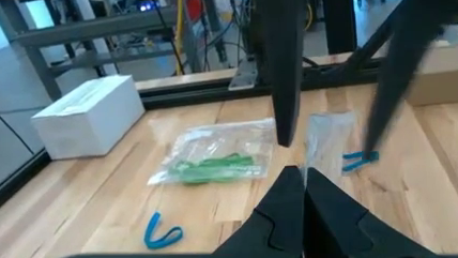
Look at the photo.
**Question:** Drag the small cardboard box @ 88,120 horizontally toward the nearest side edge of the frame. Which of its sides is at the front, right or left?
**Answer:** Left.

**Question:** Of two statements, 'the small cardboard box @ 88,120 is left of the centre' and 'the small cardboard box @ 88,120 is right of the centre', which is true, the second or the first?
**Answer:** The first.

